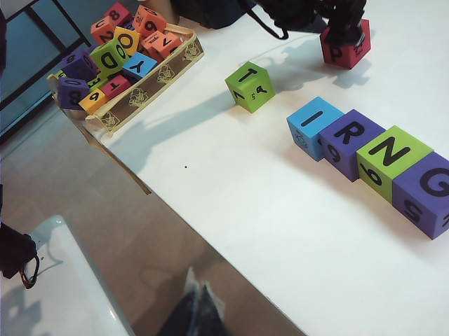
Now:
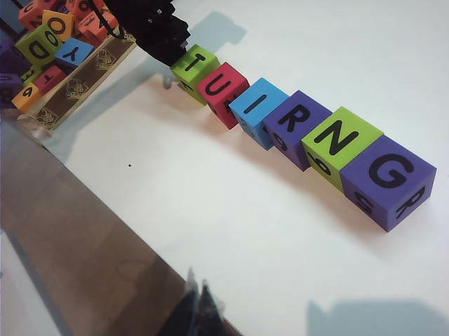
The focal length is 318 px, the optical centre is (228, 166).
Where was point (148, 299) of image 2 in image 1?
[166, 308]
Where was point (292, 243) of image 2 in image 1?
[340, 245]
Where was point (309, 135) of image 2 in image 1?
[363, 148]
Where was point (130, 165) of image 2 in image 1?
[186, 166]
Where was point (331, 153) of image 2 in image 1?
[385, 164]
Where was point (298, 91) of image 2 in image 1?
[353, 110]
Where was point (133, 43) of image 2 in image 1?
[191, 61]
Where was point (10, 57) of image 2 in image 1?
[81, 64]
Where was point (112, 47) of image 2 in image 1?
[174, 64]
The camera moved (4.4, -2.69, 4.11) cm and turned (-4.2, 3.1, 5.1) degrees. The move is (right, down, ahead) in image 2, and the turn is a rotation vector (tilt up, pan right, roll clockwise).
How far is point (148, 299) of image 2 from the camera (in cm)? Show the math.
Match in image 1: (166, 308)
Lens distortion: small
Without the rotation = (166, 308) rotated by (4.2, -3.1, -5.1) degrees = (162, 288)
Shift in x = 162 - 148 = 14 px
Pixels from centre = 162 - 228 = -66 px
Depth = (focal length × move right - pixels from centre × move ahead) / shift = (318 × 4.4 - (-66) × 4.11) / 14 = (1399.2 - (-271.26)) / 14 = 1670.46 / 14 = 119.3 cm
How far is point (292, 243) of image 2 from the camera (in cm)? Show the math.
Match in image 1: (340, 245)
Lens distortion: small
Without the rotation = (340, 245) rotated by (4.2, -3.1, -5.1) degrees = (325, 210)
Shift in x = 325 - 292 = 33 px
Pixels from centre = 325 - 228 = 97 px
Depth = (focal length × move right - pixels from centre × move ahead) / shift = (318 × 4.4 - 97 × 4.11) / 33 = (1399.2 - 398.67) / 33 = 1000.53 / 33 = 30.3 cm
